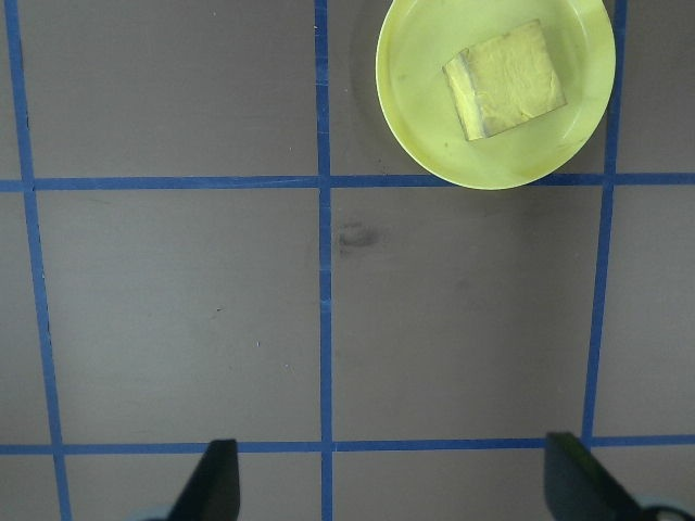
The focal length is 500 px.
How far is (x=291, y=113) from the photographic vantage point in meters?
0.403

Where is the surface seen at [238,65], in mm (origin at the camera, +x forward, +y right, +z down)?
(395, -89, -153)

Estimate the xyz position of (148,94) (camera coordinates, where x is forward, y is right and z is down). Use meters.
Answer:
(0.398, -0.162, -0.131)

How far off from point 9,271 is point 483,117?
0.402 metres

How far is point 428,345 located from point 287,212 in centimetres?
16.8

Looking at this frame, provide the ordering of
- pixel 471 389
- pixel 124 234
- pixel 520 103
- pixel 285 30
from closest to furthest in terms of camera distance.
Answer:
1. pixel 520 103
2. pixel 285 30
3. pixel 124 234
4. pixel 471 389

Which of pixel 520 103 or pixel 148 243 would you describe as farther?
pixel 148 243

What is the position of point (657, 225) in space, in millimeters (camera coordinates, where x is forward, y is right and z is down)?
(424, 259, -29)

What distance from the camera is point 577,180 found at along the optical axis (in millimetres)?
416

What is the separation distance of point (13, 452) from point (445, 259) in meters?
0.425

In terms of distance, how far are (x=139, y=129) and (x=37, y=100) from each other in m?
0.083

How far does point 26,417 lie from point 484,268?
0.426 metres

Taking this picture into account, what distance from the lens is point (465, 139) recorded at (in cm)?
40.6

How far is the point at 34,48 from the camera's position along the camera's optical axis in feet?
1.281

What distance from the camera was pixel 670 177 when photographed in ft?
1.367

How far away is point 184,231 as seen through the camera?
41.8 cm

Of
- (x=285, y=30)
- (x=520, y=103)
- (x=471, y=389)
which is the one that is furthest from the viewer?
(x=471, y=389)

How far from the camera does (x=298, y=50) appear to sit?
394mm

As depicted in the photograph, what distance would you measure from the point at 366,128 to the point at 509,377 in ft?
0.821

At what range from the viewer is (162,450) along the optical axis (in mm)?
454

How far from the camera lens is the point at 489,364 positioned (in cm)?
44.4

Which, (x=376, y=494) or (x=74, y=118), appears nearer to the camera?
(x=74, y=118)

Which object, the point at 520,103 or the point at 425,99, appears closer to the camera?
the point at 520,103
